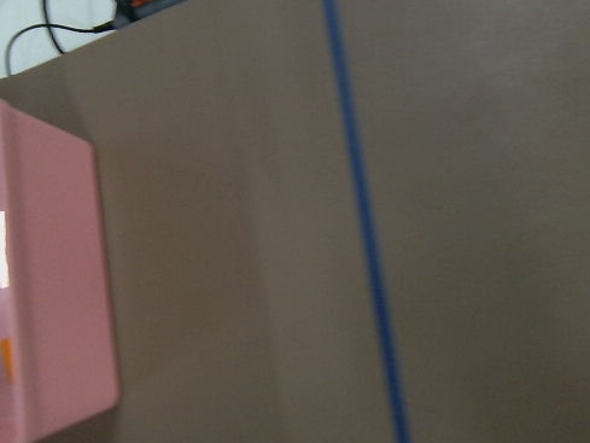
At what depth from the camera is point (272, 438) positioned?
39.2 cm

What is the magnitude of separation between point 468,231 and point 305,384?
0.15m

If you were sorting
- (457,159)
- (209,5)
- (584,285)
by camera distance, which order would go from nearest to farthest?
(584,285) → (457,159) → (209,5)

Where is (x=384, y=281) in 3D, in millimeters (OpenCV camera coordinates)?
(60, 41, 373)

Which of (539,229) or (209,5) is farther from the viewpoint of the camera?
(209,5)

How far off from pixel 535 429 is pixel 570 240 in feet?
0.38

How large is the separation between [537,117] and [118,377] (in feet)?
1.18

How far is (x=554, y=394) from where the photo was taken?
12.91 inches

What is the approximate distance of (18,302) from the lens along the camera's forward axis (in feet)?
1.18

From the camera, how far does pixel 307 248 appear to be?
396 millimetres

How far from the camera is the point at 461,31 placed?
37.0 cm

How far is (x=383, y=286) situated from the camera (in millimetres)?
373

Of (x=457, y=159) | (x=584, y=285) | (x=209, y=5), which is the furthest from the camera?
(x=209, y=5)

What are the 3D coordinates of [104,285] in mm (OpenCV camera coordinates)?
(-150, 51, 446)

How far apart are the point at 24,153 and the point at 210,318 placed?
17.2 centimetres

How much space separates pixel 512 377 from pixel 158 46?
0.36m

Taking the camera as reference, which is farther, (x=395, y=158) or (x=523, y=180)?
(x=395, y=158)

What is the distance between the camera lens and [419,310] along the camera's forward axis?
0.36 meters

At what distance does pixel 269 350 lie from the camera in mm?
399

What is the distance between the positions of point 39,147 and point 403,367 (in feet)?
0.98

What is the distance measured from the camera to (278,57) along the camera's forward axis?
42.0 cm

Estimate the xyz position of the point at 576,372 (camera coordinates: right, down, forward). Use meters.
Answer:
(0.169, 0.090, 0.325)

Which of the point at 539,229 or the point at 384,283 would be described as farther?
the point at 384,283
